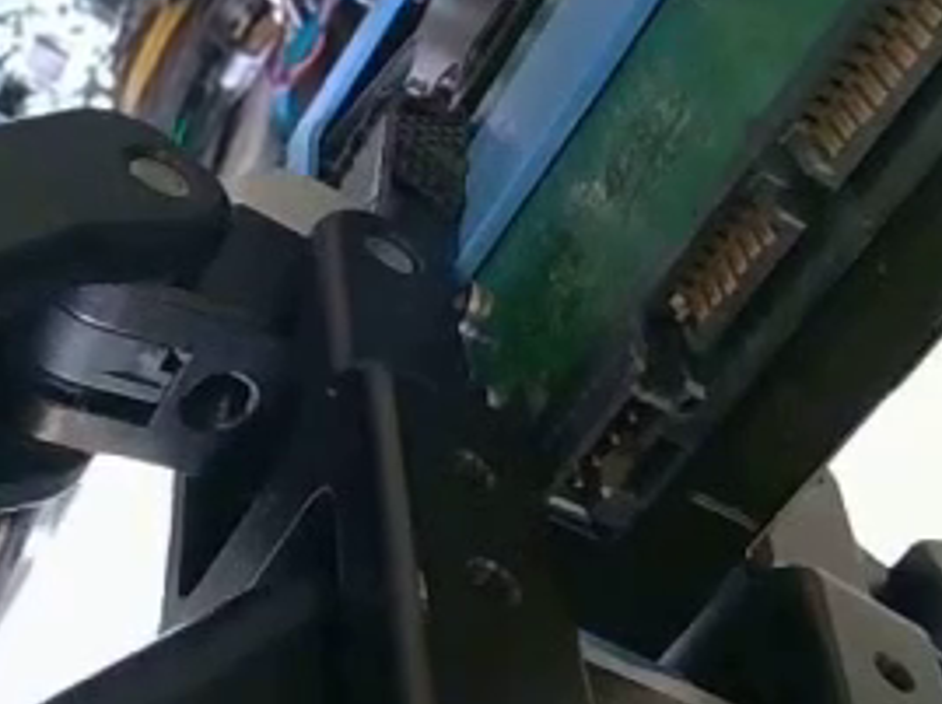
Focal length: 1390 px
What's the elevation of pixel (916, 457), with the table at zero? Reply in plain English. Relative to the table, the height of pixel (916, 457) is 0.0 cm.
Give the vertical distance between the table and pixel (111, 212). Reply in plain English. Relative to the table, the height of pixel (111, 212) is 31.2 cm.
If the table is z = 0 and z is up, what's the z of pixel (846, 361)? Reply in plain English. Pixel (846, 361) is 31.9 cm above the table.
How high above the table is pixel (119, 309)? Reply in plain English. Measured up from the table, pixel (119, 309) is at 31.4 cm.
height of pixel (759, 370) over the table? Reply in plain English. Measured up from the table, pixel (759, 370) is at 31.8 cm.
